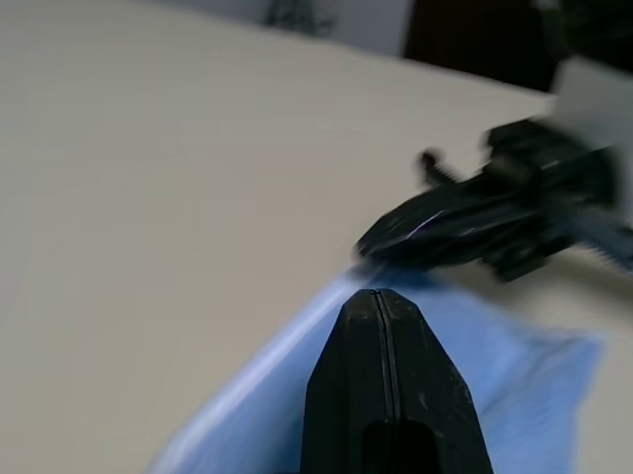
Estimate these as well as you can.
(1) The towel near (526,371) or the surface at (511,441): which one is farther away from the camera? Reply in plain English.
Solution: The towel near (526,371) is deeper.
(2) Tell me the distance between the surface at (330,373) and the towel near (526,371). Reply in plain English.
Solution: 17.0 cm
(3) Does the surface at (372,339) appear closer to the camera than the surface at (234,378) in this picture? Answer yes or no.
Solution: Yes.
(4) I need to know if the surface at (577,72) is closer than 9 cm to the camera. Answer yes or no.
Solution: No.
